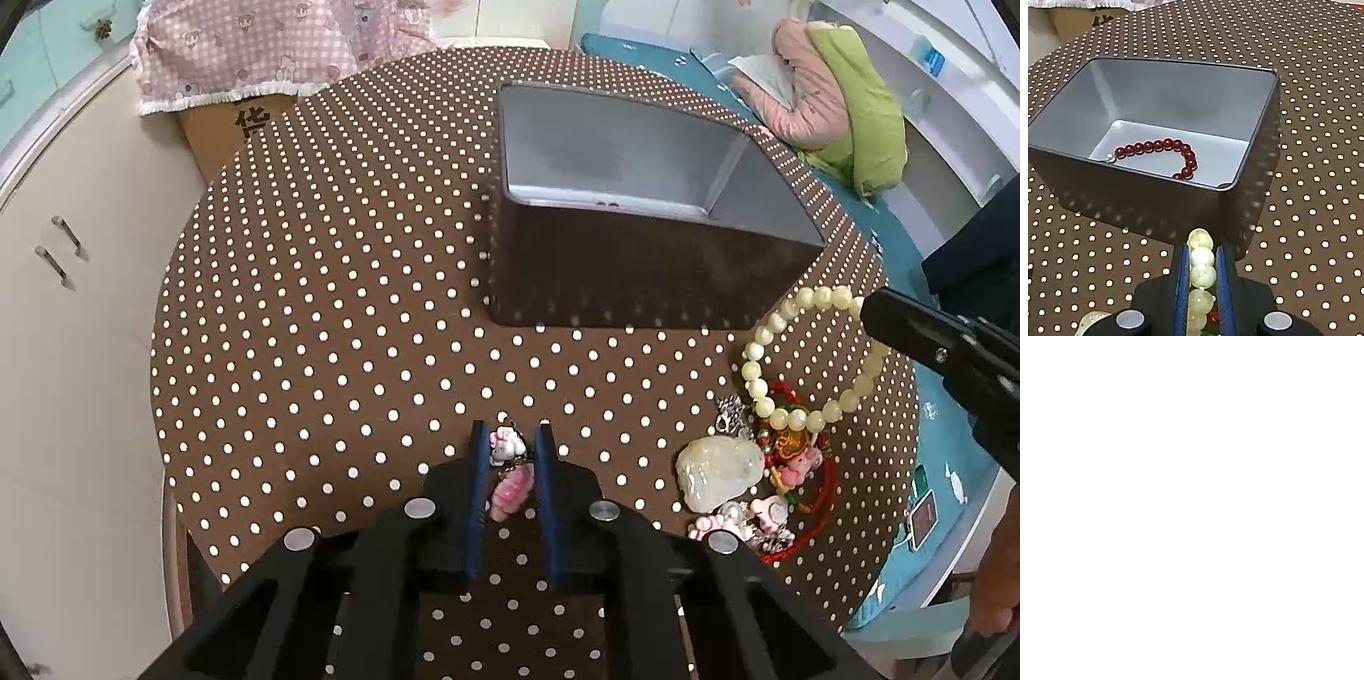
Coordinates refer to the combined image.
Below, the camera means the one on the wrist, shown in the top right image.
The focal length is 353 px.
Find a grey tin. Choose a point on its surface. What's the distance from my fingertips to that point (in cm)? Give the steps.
Where the fingertips would meet: pixel (1203, 262), depth ≈ 12.9 cm
Grey tin: pixel (1145, 200), depth ≈ 18.1 cm
Ahead = object depth - fingertip depth = 18.1 - 12.9 = 5.2 cm
Right of the fingertips ≈ -3.0 cm
Down from the fingertips ≈ -1.8 cm
Total distance = √(ahead² + right² + down²) = √(5.2² + (-3.0)² + (-1.8)²) = 6.3 cm
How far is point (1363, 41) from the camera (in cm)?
33.0
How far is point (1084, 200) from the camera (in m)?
0.214
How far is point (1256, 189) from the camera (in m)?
0.190
